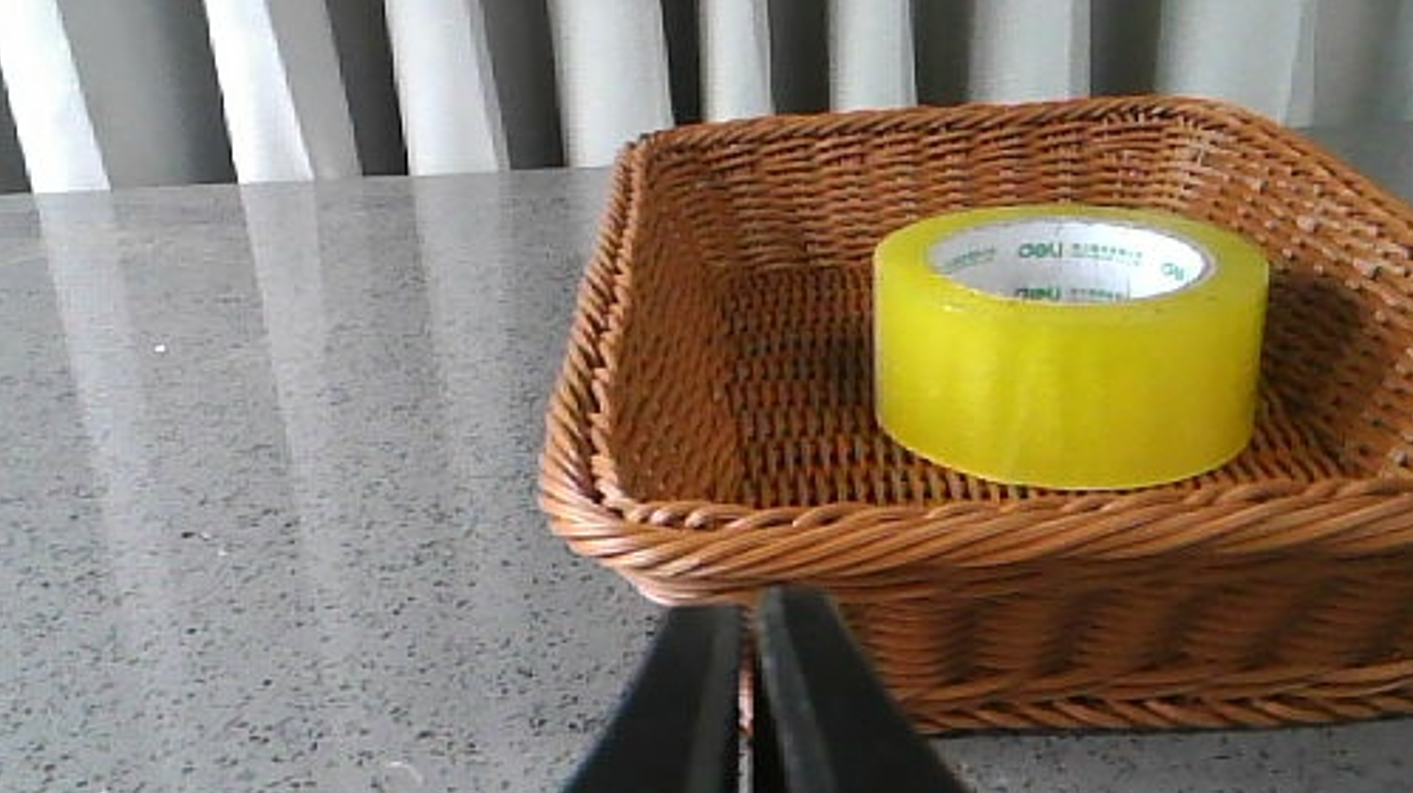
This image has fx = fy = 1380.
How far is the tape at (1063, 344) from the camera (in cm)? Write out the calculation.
True span ≈ 10.5 cm
Opposite edges: (875, 337), (1257, 353)
Span in the image = √((1257 - 875)² + (353 - 337)²) = 382 px
Distance from the camera = focal length · true span / span in the image = 1380 · 10.5 / 382 = 37.9 cm
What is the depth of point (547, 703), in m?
0.318
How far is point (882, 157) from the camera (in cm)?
55.0
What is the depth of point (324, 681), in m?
0.332
